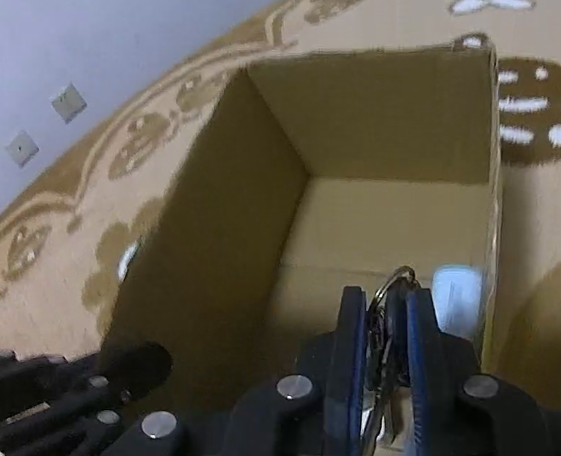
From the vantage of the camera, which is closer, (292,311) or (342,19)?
(292,311)

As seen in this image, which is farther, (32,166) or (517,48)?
(32,166)

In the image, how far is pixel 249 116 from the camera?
0.25m

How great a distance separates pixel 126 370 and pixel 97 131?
1.557 ft

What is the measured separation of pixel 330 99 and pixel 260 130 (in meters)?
0.05

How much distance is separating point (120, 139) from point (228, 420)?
49.2 centimetres

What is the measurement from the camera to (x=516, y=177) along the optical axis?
24.8 cm

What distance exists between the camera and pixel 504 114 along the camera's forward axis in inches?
10.89

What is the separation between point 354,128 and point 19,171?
4.237 feet

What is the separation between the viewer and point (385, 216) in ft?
0.90

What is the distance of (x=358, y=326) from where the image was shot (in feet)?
0.33

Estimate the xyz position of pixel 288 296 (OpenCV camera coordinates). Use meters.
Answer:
(0.004, 0.042, 0.274)

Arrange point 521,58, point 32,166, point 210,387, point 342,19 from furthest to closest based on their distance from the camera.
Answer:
point 32,166, point 342,19, point 521,58, point 210,387

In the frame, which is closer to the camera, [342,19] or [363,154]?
[363,154]

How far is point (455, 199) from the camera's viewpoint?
259 mm

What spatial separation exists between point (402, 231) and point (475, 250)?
4.7 centimetres

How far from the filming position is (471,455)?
2.45 inches

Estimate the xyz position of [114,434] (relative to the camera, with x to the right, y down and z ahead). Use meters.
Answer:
(-0.056, 0.065, 0.122)

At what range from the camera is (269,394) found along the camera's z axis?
81 mm

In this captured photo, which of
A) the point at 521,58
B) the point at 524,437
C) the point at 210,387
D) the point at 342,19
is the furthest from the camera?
the point at 342,19

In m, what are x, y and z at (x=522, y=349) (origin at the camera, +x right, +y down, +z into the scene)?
(0.122, 0.066, 0.197)

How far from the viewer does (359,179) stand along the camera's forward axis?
0.976ft

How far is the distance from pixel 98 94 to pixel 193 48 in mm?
320
